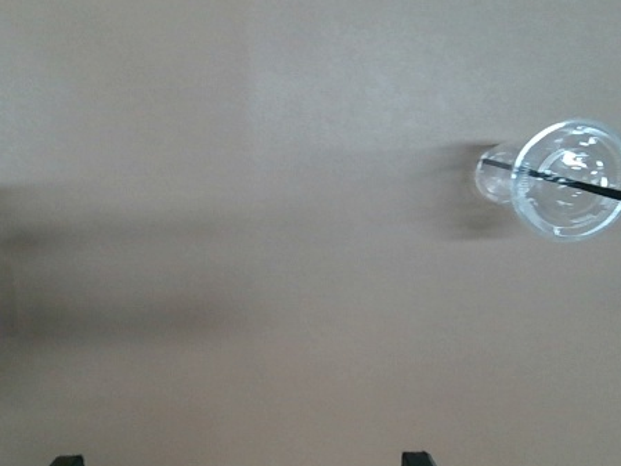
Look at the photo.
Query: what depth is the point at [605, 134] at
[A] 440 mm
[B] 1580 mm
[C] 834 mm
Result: A
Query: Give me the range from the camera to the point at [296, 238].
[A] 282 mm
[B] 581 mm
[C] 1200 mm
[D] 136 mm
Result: B
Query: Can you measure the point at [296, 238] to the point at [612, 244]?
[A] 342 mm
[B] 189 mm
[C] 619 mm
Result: A
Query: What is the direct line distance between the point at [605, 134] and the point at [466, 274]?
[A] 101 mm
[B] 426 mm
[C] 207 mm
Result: C
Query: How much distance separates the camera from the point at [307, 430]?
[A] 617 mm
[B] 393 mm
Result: A
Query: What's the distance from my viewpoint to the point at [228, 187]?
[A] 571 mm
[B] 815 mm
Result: A
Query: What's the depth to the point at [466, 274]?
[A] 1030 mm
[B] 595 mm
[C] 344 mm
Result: B
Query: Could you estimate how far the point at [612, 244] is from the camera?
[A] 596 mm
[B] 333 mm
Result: A
